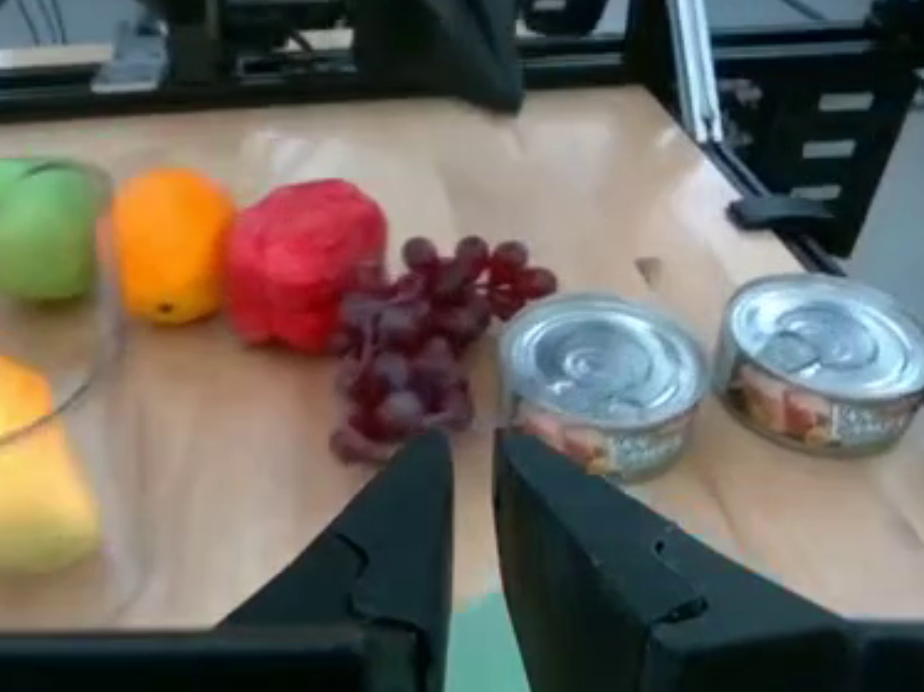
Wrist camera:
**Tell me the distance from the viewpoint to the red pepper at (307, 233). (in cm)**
About 36.9 centimetres.

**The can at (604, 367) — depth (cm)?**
About 33.4 centimetres.

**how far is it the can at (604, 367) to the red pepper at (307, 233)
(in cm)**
About 14.5 centimetres.

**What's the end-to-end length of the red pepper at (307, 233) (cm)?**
About 9.1 centimetres.

